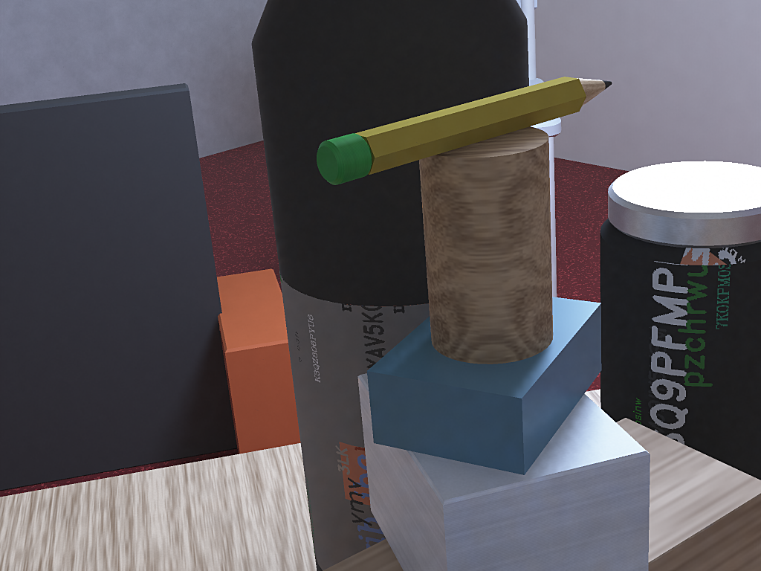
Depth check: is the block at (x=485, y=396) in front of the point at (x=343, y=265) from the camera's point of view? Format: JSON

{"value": true}

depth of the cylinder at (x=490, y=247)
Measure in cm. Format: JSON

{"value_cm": 25.8}

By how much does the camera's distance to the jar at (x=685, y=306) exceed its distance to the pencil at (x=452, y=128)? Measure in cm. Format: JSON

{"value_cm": 18.0}

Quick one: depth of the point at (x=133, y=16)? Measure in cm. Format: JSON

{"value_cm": 342.4}

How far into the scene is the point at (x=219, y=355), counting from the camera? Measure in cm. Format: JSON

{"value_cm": 177.8}

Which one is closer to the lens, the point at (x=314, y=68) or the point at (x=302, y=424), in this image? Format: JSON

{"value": "point at (x=314, y=68)"}

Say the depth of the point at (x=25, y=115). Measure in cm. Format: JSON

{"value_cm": 157.7}

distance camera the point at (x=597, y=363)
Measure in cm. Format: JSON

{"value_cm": 30.2}

